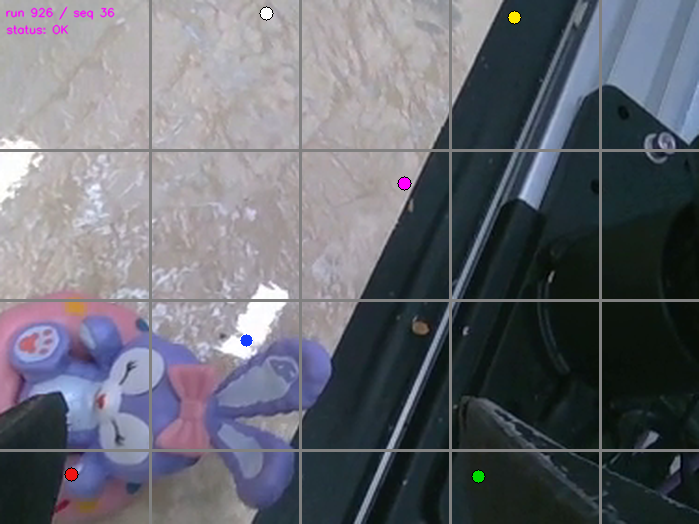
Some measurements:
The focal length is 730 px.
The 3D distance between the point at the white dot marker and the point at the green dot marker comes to 19.4 cm.
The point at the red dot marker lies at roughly 17.4 cm from the camera.
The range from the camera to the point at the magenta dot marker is 27.7 cm.
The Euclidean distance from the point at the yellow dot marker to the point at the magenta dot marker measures 10.5 cm.
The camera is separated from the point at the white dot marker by 26.7 cm.
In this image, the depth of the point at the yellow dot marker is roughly 32.7 cm.
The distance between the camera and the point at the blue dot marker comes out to 23.4 cm.
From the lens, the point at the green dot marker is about 13.4 cm away.
